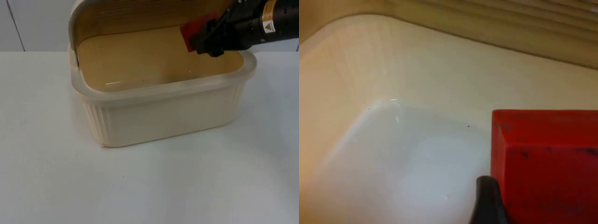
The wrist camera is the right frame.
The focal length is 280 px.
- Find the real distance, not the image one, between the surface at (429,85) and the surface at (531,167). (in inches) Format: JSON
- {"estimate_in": 10.9}
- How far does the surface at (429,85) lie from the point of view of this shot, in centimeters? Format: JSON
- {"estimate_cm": 35.2}
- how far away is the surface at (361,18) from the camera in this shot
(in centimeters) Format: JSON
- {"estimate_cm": 29.7}
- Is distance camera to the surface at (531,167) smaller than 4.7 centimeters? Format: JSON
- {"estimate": false}
